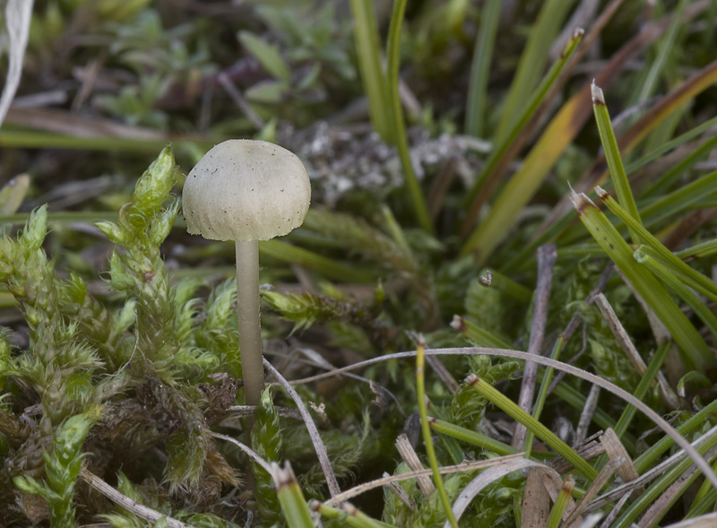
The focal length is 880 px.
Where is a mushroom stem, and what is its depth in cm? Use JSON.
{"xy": [250, 321], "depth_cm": 8.8}
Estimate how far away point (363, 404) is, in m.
0.102
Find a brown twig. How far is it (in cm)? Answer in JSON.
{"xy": [422, 472], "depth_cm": 8.1}
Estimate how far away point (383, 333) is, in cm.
10.9
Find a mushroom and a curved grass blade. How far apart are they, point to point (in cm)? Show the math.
Mushroom: at (246, 219), depth ≈ 7.9 cm
Curved grass blade: at (513, 133), depth ≈ 10.9 cm
Difference across the image ≈ 3.2 cm
Depth difference = 10.9 - 7.9 = 3.0 cm
Straight-line distance = √(difference across the image² + depth difference²) = √(3.2² + 3.0²) = 4.4 cm
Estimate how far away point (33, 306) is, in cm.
8.9
